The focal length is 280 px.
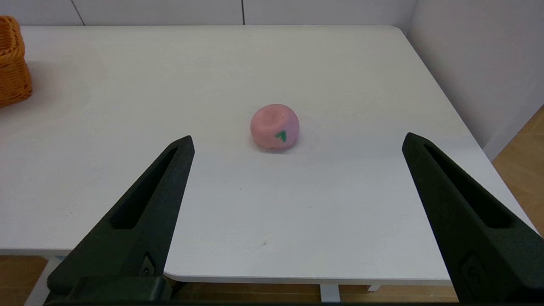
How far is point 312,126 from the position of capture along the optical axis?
42.7cm

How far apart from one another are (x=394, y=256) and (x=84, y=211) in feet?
1.197

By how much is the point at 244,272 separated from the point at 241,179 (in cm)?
12.1

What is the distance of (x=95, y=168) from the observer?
0.369 m

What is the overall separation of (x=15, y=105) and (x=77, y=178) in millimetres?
248

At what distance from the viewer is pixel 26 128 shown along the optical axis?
1.389ft

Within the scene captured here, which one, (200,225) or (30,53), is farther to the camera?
(30,53)

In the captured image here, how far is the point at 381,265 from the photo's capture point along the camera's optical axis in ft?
0.937

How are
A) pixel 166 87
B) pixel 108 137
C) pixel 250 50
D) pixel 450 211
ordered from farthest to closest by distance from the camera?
pixel 250 50, pixel 166 87, pixel 108 137, pixel 450 211

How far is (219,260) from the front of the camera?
29.0 centimetres

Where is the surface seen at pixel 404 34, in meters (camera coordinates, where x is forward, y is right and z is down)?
(0.694, 0.417, -0.339)

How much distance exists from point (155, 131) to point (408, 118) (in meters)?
0.410

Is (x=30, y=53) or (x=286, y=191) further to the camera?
(x=30, y=53)

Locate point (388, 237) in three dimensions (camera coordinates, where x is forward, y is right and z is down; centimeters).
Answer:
(30.6, 16.2, 8.6)

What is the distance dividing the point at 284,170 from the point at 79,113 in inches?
13.93

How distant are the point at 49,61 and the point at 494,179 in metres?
0.833

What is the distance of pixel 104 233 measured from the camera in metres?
0.074

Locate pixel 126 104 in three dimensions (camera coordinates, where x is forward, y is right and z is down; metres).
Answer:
(0.461, -0.207, -0.099)

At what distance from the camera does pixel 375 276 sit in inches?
10.97

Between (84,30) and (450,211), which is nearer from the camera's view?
(450,211)

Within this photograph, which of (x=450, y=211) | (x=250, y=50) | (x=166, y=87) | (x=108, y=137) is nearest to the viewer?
(x=450, y=211)

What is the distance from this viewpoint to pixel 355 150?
1.293ft

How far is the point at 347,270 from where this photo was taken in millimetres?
283
